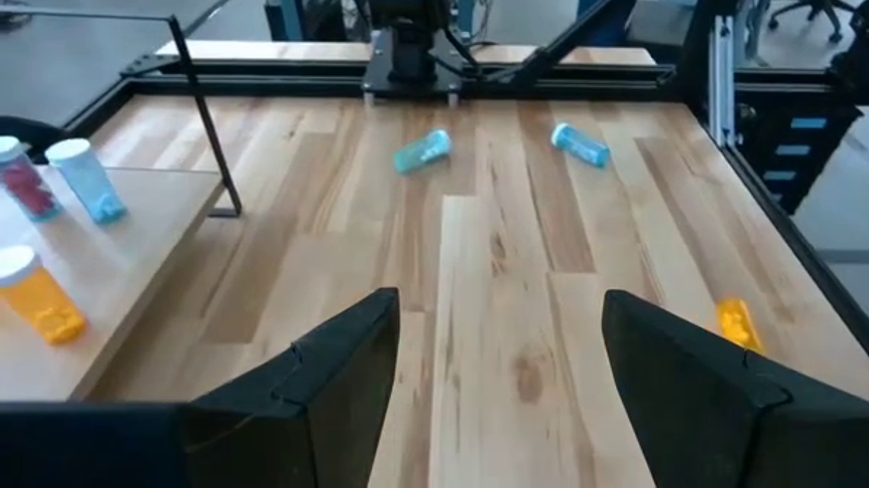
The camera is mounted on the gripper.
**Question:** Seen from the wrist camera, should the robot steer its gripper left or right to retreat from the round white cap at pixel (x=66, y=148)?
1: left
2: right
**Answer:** 2

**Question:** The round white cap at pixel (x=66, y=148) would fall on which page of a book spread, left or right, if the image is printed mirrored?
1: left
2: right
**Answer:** 2

